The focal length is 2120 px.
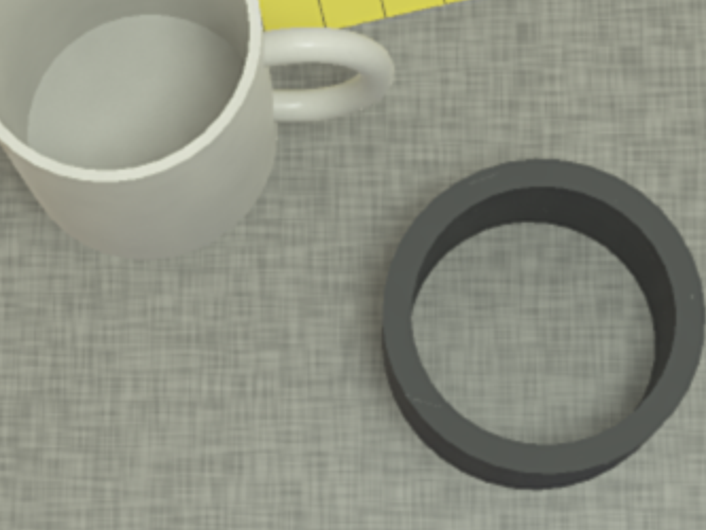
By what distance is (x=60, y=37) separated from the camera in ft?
2.20

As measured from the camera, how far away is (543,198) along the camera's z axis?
64.1 cm

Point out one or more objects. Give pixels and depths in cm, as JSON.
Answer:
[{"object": "mug", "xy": [140, 73], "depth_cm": 68.0}]

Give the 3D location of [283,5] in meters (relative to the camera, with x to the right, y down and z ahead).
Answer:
(-0.023, -0.084, 0.689)

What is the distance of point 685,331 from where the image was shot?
2.028 feet

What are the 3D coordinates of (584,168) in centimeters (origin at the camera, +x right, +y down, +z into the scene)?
(6.8, -2.8, 62.8)

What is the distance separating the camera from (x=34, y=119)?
0.68 metres

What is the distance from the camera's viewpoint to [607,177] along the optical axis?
628 mm

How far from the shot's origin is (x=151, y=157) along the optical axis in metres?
0.68

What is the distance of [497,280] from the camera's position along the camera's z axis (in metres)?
0.67

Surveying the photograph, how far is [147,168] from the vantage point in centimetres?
57.2
